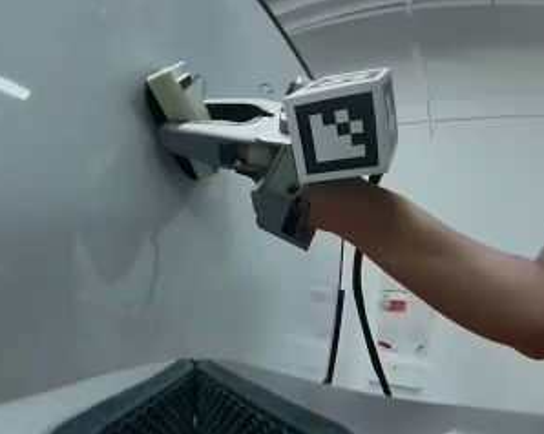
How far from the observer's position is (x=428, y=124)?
1.70m

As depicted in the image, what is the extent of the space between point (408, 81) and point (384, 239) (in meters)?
2.01

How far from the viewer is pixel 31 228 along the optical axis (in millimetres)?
144

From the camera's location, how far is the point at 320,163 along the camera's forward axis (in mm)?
202

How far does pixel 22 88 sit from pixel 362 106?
0.781ft

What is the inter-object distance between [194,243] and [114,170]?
128 mm

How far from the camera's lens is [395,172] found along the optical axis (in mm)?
1707

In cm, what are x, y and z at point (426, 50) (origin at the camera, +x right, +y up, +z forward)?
(115.1, 116.5, 179.5)

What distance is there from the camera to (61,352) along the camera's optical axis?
0.16 m

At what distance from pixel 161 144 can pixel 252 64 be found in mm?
287

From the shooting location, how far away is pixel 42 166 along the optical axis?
153 mm

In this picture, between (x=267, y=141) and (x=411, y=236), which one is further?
(x=411, y=236)

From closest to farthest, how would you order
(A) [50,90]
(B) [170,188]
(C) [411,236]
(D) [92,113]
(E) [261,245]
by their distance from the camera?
1. (A) [50,90]
2. (D) [92,113]
3. (C) [411,236]
4. (B) [170,188]
5. (E) [261,245]

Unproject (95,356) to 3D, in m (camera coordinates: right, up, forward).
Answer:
(-0.143, -0.121, 0.183)

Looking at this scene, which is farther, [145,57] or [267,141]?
[145,57]

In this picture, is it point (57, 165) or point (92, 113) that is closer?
point (57, 165)

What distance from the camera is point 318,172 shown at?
207 millimetres

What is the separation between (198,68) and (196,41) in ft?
0.14

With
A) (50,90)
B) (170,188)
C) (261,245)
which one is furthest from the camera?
(261,245)

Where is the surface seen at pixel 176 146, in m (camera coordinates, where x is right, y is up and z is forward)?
(-0.085, 0.066, 0.236)

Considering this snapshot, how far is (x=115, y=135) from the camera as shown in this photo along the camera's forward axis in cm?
21.3

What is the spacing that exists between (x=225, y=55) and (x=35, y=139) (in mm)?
314

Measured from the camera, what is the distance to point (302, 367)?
2.177 feet
